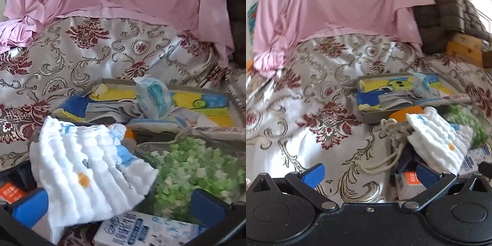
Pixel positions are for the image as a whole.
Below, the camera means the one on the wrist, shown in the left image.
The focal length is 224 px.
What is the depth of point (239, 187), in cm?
25.6
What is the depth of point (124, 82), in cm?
58.9
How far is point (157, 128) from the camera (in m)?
0.329
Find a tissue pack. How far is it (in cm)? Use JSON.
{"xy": [151, 100], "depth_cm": 36.4}
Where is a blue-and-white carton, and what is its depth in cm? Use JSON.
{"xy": [141, 234], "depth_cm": 21.0}
